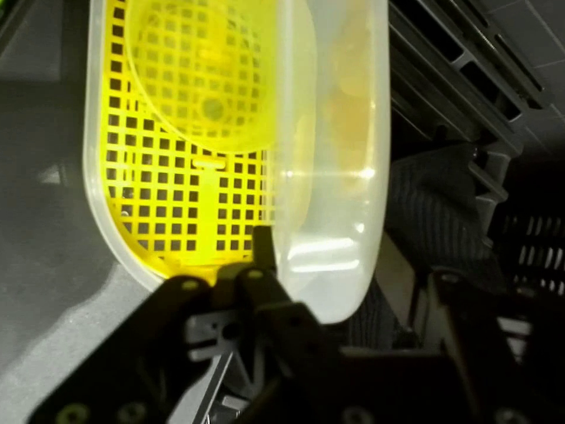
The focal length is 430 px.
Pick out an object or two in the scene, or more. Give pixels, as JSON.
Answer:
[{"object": "yellow grid basket", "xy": [208, 206]}]

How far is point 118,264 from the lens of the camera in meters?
0.278

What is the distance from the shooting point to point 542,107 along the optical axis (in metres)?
0.522

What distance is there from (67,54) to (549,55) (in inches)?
18.89

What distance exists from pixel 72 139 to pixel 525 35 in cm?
45.8

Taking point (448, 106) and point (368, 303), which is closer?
point (368, 303)

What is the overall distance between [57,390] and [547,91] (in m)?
0.588

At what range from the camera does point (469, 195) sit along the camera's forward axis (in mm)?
414

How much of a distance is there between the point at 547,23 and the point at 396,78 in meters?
0.163

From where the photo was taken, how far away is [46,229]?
0.832 feet

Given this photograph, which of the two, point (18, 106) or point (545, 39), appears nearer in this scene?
point (18, 106)

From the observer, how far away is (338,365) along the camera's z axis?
0.271ft

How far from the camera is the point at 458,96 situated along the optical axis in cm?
45.5

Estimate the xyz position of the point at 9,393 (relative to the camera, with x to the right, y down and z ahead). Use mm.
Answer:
(-161, 107, 244)

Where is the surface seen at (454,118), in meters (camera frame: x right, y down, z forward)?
(0.176, -0.097, 0.460)

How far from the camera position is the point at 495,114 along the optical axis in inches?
19.55

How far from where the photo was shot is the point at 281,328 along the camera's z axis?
0.095 m

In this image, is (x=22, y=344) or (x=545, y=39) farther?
(x=545, y=39)
